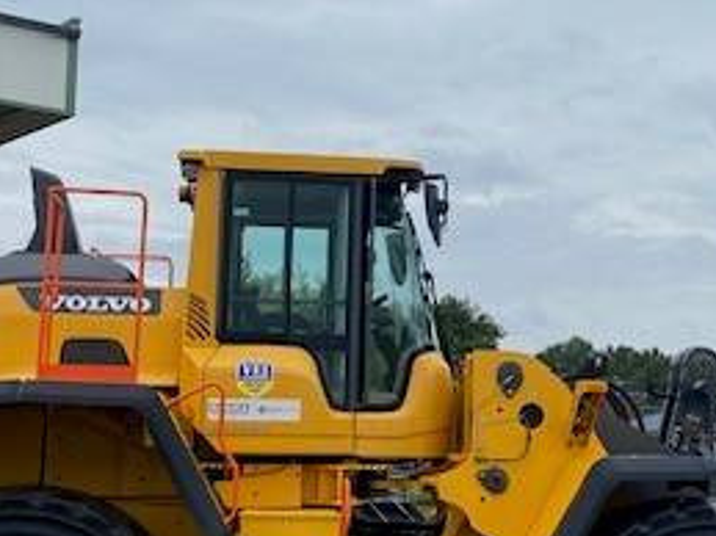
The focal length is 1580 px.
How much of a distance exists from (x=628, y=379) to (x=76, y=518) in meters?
3.09

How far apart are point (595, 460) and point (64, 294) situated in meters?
2.42

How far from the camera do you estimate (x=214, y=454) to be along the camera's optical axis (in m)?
6.89

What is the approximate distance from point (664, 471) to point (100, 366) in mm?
2479

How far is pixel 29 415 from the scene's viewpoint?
687 cm

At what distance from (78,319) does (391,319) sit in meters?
1.38

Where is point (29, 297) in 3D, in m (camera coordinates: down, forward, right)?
(0.13, 6.96, -1.43)

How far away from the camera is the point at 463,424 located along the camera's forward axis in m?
7.05

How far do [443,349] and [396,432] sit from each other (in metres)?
0.81

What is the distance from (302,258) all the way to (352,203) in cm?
34

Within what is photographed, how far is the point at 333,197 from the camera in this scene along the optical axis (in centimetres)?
708

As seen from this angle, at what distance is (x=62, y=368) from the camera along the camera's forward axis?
681cm

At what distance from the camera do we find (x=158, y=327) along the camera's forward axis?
696 cm

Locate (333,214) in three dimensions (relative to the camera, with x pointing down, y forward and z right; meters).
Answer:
(-0.24, 7.07, -0.11)

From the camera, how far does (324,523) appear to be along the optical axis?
6807mm

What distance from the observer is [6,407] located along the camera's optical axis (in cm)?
668

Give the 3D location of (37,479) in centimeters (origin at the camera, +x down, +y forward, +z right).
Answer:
(92, 693, -139)

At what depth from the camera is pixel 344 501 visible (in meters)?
6.90
